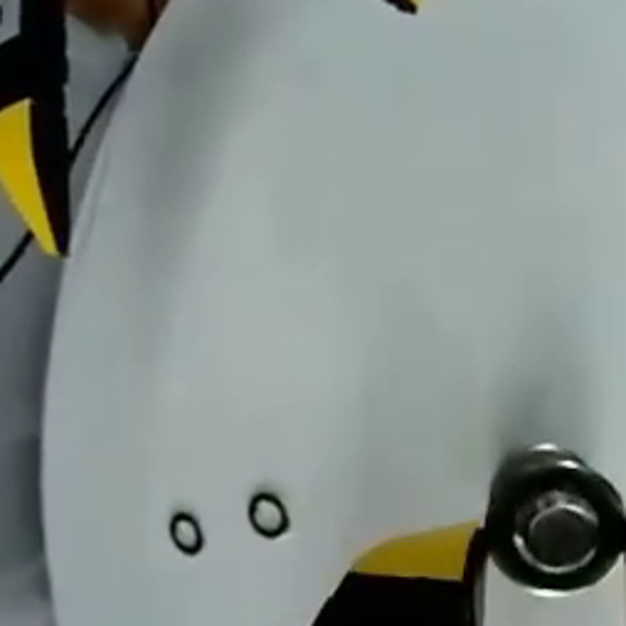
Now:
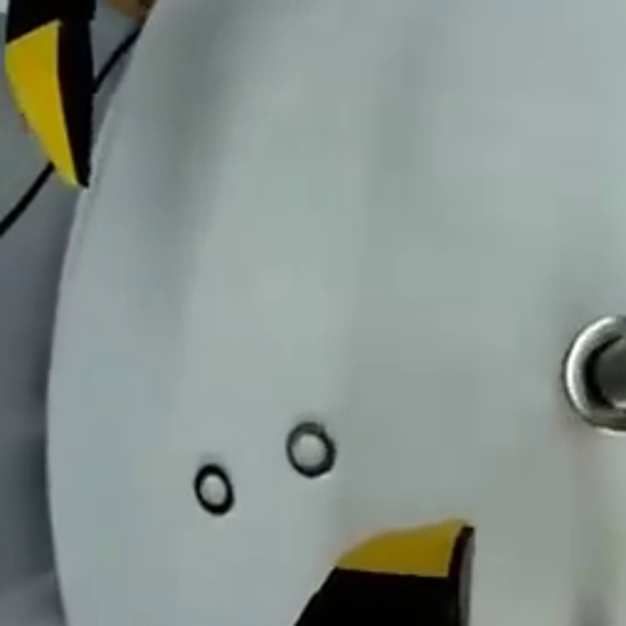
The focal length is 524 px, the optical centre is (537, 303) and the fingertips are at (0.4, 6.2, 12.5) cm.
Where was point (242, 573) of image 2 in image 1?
[210, 606]
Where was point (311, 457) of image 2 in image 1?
[270, 521]
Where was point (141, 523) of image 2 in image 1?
[124, 551]
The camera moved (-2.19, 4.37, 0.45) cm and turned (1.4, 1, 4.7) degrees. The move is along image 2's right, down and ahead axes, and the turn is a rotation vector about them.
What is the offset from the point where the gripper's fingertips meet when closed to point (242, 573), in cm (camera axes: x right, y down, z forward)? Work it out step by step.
Match in image 1: (210, 606)
Lens distortion: too large to triangulate
Estimated depth ≈ 15.0 cm
Right of the camera ≈ -10.7 cm
Down from the camera ≈ 9.8 cm
Offset = (right, down, depth) − fingertips = (-10.7, 9.8, 15.0) − (0.4, 6.2, 12.5) = (-11.1, 3.6, 2.5) cm
Would closing now pinch that exact spot? no
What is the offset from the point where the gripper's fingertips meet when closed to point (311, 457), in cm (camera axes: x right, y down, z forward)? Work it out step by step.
Match in image 1: (270, 521)
Lens distortion: too large to triangulate
Estimated depth ≈ 16.1 cm
Right of the camera ≈ -7.7 cm
Down from the camera ≈ 5.3 cm
Offset = (right, down, depth) − fingertips = (-7.7, 5.3, 16.1) − (0.4, 6.2, 12.5) = (-8.1, -0.9, 3.6) cm
Would closing now pinch that exact spot? no
